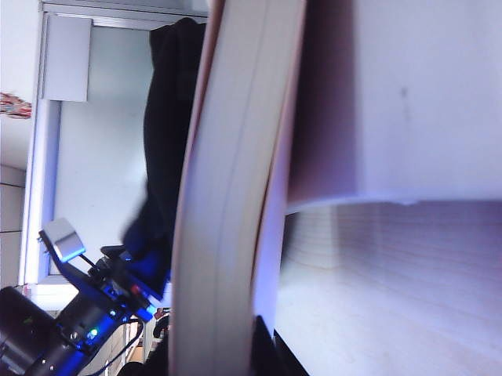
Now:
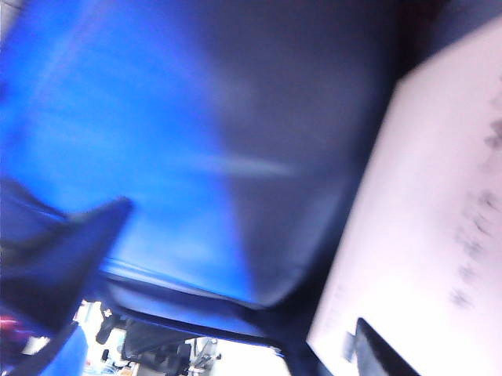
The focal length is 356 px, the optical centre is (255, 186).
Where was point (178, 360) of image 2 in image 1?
out of view
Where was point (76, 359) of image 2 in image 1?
on the gripper
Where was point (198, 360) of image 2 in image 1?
out of view
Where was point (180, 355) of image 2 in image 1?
out of view
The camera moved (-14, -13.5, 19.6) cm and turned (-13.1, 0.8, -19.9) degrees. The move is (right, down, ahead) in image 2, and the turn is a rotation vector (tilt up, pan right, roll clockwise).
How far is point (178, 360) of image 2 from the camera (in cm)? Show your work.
Match in image 1: out of view, so can't triangulate
Estimated depth ≈ 164.4 cm
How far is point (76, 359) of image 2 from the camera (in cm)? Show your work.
Match in image 1: it moves with the camera, so can't triangulate
Estimated depth ≈ 8.8 cm
